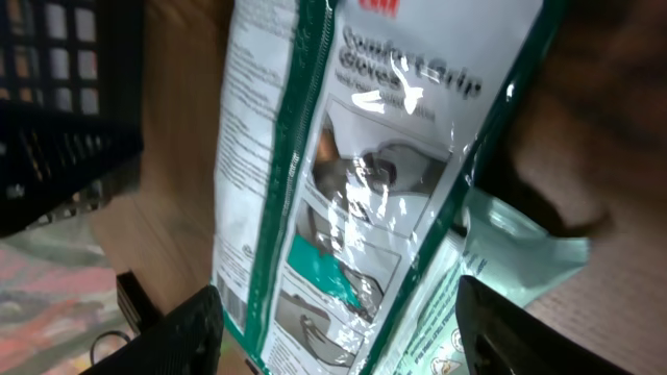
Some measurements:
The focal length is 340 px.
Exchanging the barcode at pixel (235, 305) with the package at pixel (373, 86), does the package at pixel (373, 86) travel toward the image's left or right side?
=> Left.
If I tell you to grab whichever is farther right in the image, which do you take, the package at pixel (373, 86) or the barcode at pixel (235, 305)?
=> The package.
